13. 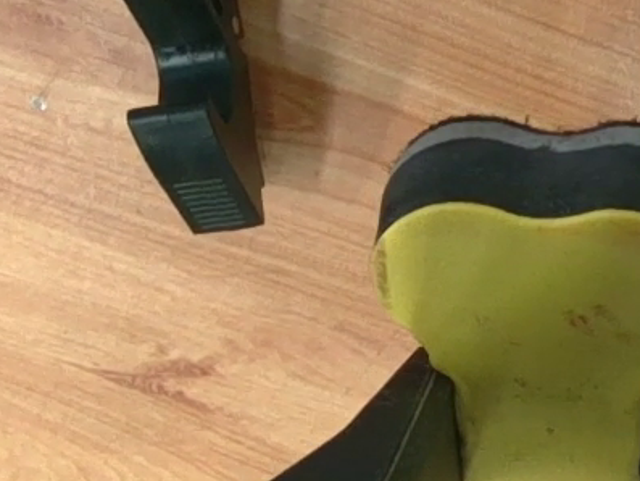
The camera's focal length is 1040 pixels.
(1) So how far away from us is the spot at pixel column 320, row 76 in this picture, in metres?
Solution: 0.201 m
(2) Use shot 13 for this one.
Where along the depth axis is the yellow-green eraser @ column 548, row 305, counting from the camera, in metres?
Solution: 0.112 m
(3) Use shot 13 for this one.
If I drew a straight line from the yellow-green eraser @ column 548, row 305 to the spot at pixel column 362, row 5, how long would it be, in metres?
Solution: 0.099 m
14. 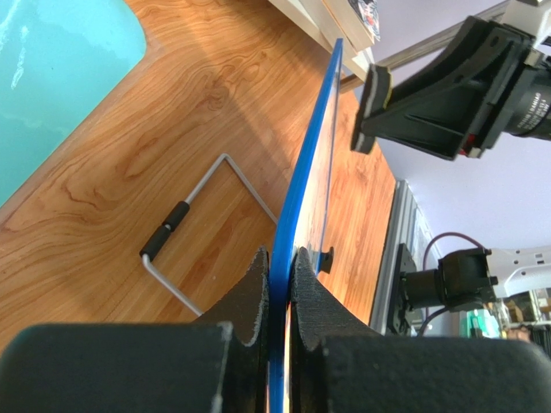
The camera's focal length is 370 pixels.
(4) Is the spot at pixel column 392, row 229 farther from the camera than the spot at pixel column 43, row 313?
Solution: yes
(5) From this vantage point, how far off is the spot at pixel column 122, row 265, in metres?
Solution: 0.244 m
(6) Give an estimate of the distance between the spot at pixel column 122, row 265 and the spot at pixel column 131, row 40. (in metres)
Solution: 0.180 m
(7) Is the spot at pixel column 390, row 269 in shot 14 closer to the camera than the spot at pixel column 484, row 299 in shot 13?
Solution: no
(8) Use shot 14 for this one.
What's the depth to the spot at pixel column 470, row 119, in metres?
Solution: 0.287 m
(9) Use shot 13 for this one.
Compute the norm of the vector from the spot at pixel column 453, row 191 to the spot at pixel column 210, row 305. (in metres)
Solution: 0.116 m
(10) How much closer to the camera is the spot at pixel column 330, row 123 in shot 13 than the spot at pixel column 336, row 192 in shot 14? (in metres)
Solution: 0.339 m
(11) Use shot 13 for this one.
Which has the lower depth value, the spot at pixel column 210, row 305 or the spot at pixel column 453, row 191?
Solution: the spot at pixel column 453, row 191
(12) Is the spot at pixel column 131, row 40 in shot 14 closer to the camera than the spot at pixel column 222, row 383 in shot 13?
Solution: no
